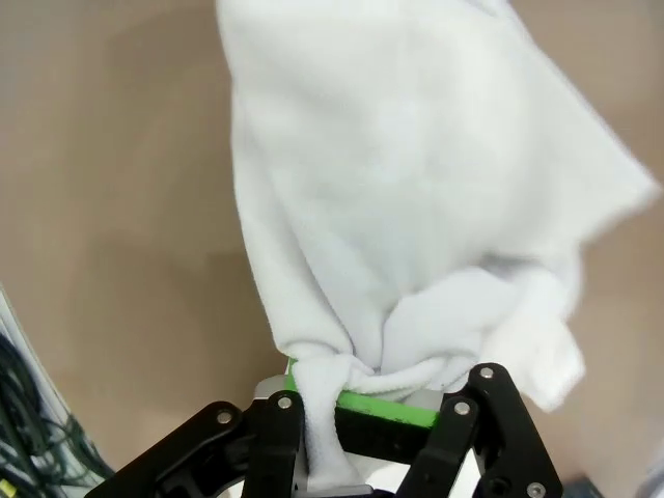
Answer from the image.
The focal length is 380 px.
the surface at (34, 319) depth (from camera)	215 mm.
line length the surface at (89, 70) to the surface at (570, 23)	286 mm.
the surface at (89, 70) z distance from camera	165 mm.
measured depth of the surface at (83, 70)	164 mm.
more remote of the surface at (76, 390) and the surface at (163, 53)	The surface at (76, 390).
the surface at (570, 23) distance from lens	162 mm.
Distance (the surface at (76, 390), the surface at (83, 70))	232 mm.
